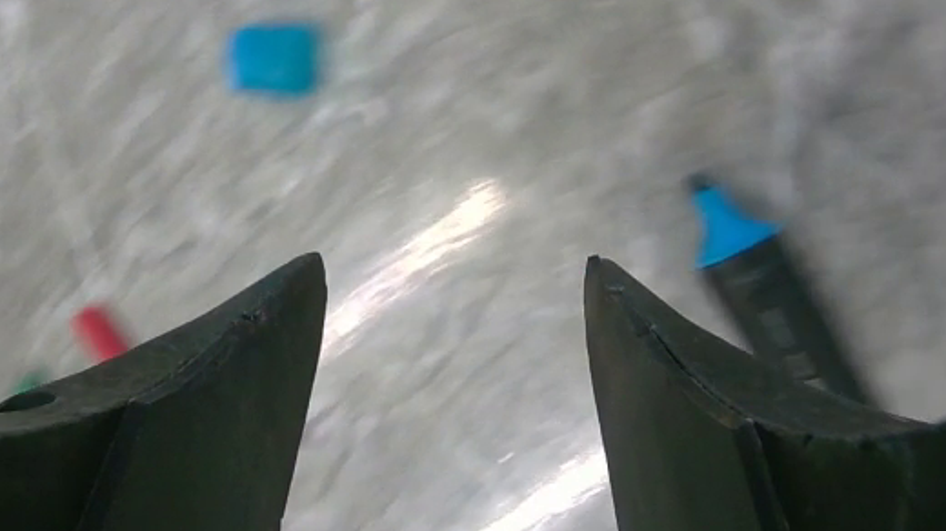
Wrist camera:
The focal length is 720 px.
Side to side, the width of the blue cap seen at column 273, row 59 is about 3.5 centimetres.
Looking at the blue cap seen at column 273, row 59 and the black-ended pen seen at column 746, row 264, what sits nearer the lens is the black-ended pen.
